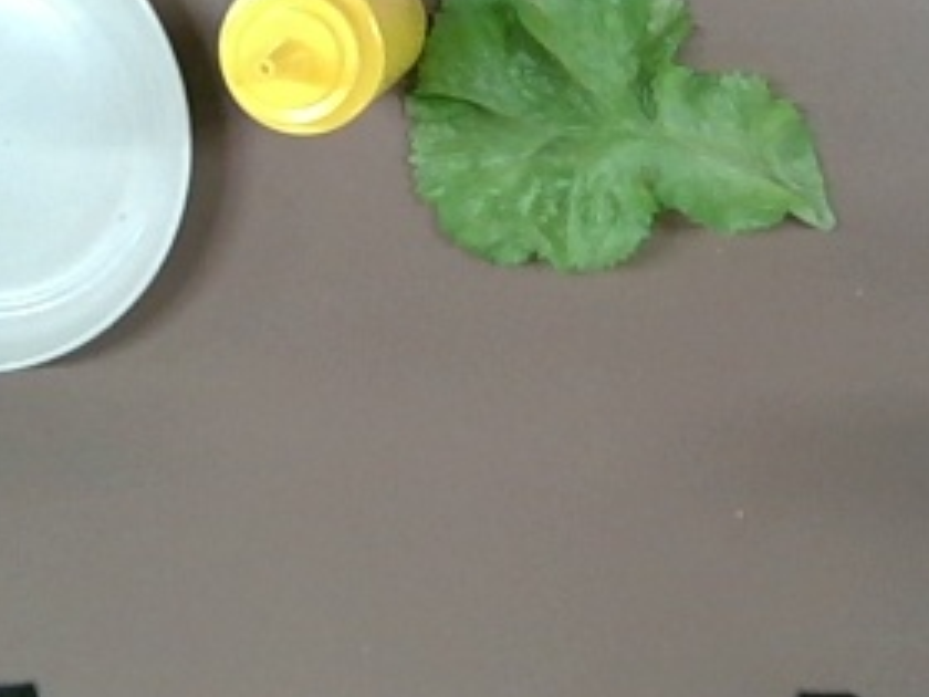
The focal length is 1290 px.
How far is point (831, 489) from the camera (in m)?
0.534
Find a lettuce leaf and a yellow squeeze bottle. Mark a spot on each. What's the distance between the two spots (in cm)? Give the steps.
Lettuce leaf: pixel (559, 131), depth ~ 49.8 cm
Yellow squeeze bottle: pixel (316, 41), depth ~ 35.3 cm
Gap in the image plane ~ 7.3 cm
Depth gap = 49.8 - 35.3 = 14.5 cm
Straight-line distance = sqrt(gap in the image plane**2 + depth gap**2) = sqrt(7.3**2 + 14.5**2) = 16.2 cm
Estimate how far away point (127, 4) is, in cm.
48.8
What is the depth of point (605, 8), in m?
0.473
